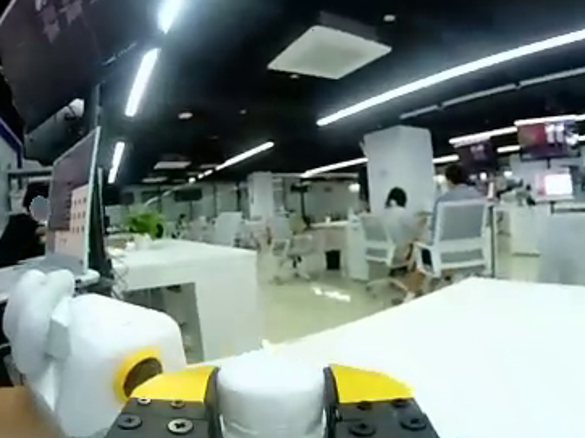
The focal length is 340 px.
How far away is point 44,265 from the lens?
1.867 ft

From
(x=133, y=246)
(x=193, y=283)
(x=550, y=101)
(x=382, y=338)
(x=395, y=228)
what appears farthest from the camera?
(x=550, y=101)

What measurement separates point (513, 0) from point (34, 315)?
12.144ft

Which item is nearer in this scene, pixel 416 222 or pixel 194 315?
pixel 194 315

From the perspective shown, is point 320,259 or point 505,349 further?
point 320,259

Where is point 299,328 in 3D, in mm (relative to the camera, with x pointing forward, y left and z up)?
(2749, -70, -912)

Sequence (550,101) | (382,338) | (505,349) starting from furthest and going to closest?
(550,101) → (382,338) → (505,349)

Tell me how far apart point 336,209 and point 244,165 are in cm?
155.0

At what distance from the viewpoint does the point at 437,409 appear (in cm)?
31.4

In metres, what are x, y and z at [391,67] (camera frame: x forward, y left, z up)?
(3.751, -1.231, 1.828)

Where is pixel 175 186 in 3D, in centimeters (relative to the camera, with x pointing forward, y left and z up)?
(495.3, 176.2, 48.9)

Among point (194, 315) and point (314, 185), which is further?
point (314, 185)

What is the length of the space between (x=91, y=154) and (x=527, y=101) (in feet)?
17.822

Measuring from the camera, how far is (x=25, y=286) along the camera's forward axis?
4.57 inches

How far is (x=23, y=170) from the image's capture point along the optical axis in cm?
374.4

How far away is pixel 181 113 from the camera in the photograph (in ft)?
15.297

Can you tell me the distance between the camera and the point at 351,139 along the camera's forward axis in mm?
5228

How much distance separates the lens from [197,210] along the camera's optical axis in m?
5.009

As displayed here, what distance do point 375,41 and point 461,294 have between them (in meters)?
2.825

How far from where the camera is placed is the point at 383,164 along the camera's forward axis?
15.832ft

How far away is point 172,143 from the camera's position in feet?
16.586

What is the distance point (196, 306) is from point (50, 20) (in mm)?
1571

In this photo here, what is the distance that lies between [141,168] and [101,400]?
208.34 inches
